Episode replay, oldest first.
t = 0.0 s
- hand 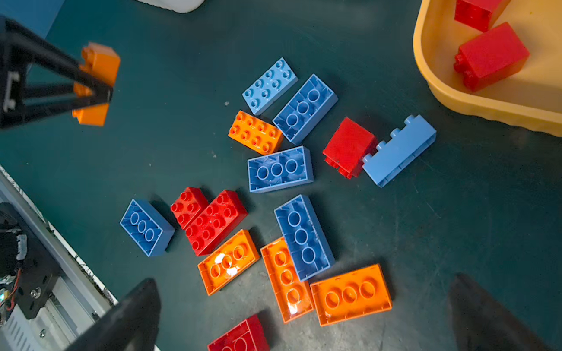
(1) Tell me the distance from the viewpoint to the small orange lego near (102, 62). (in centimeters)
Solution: 25.3 cm.
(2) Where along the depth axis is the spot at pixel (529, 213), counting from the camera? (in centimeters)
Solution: Estimated at 22.5 cm.
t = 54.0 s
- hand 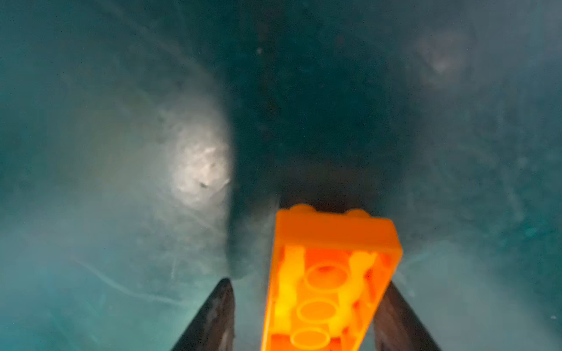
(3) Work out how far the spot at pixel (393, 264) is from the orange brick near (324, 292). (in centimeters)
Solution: That's roughly 2.1 cm.
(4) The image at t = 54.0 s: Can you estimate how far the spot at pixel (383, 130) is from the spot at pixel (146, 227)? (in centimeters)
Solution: Estimated: 7.6 cm.
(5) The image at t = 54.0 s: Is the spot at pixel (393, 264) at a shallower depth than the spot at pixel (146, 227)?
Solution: Yes
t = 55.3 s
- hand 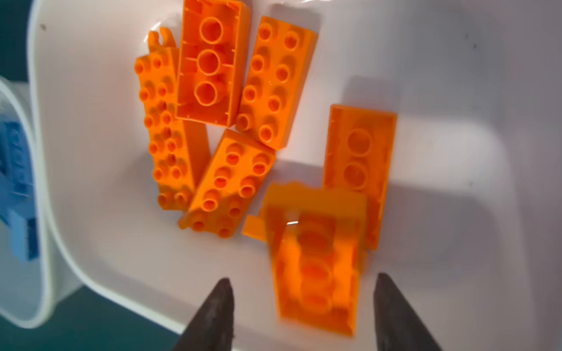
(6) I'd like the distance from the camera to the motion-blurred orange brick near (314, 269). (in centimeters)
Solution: Around 12.7 cm.
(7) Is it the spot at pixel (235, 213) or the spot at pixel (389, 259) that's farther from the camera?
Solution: Probably the spot at pixel (235, 213).
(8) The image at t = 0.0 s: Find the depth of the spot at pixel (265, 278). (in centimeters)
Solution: 31.1 cm, roughly.
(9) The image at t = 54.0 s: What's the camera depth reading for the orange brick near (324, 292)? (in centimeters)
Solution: The camera is 8.4 cm from the orange brick near (324, 292).
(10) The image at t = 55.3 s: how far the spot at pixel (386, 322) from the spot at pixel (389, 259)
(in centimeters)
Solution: Around 7.2 cm.
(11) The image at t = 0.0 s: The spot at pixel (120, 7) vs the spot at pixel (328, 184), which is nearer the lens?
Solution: It's the spot at pixel (328, 184).
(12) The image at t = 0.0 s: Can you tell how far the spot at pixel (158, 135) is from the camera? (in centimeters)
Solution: Its depth is about 40.5 cm.
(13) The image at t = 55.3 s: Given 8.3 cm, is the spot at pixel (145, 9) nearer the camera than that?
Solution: No
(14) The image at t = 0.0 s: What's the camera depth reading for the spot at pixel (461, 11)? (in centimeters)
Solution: The depth is 24.6 cm.
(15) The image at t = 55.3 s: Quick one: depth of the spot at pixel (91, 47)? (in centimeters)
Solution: About 17.0 cm from the camera.
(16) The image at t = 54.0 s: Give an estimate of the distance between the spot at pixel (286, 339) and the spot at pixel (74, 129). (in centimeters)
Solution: approx 8.9 cm
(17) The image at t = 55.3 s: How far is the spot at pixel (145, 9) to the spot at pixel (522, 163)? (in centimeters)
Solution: Roughly 21.8 cm.
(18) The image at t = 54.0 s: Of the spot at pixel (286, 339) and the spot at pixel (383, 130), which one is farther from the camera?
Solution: The spot at pixel (286, 339), it's more distant.
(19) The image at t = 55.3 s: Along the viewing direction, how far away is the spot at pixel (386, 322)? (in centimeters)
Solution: Around 8.7 cm.
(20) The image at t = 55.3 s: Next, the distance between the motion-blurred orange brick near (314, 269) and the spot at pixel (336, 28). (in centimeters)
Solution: Approximately 11.1 cm.
